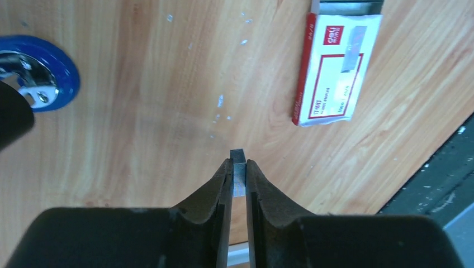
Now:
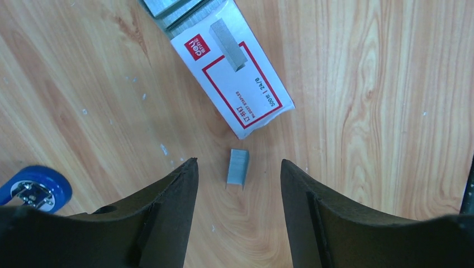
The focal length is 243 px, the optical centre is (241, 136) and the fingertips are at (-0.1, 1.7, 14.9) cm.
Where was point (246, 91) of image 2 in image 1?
[334, 91]
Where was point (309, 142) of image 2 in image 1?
[328, 148]
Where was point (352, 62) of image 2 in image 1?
[391, 106]
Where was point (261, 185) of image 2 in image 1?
[273, 167]
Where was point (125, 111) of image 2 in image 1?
[214, 45]
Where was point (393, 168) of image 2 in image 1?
[356, 187]
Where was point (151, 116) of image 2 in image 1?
[234, 64]
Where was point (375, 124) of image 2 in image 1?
[370, 153]
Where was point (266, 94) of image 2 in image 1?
[343, 101]
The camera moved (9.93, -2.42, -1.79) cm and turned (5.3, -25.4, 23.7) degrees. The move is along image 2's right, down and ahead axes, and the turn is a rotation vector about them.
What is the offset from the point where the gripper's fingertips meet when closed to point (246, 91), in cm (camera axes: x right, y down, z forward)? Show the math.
In image 1: (334, 91)
Lens distortion: small
Corrected for the turn = (334, 91) rotated by (-5.3, 25.4, -23.7) degrees = (453, 34)
Parallax in x = 453 - 246 = 207 px
Pixels from centre = 453 - 241 = 212 px
Depth = (focal length * move right - pixels from centre * move ahead) / parallax = (243 * 9.93 - 212 * (-1.79)) / 207 = (2412.99 - (-379.48)) / 207 = 2792.47 / 207 = 13.5 cm
Right of the camera = (x - centre x) * depth / focal length = (246 - 241) * 13.5 / 243 = 0.3 cm
Down from the camera = (y - centre y) * depth / focal length = (91 - 136) * 13.5 / 243 = -2.5 cm
Offset = (right, down, depth) - fingertips = (0.3, -2.5, 13.5) - (-0.1, 1.7, 14.9) = (0.4, -4.2, -1.4) cm
Is that point where the fingertips would close? no
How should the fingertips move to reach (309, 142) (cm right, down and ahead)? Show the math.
In image 1: (328, 148)
Lens distortion: small
Corrected for the turn = (328, 148) rotated by (-5.3, 25.4, -23.7) degrees = (483, 103)
Parallax in x = 483 - 309 = 174 px
Pixels from centre = 483 - 241 = 242 px
Depth = (focal length * move right - pixels from centre * move ahead) / parallax = (243 * 9.93 - 242 * (-1.79)) / 174 = (2412.99 - (-433.18)) / 174 = 2846.17 / 174 = 16.4 cm
Right of the camera = (x - centre x) * depth / focal length = (309 - 241) * 16.4 / 243 = 4.6 cm
Down from the camera = (y - centre y) * depth / focal length = (142 - 136) * 16.4 / 243 = 0.4 cm
Offset = (right, down, depth) - fingertips = (4.6, 0.4, 16.4) - (-0.1, 1.7, 14.9) = (4.7, -1.3, 1.5) cm
Is that point where the fingertips would close? no
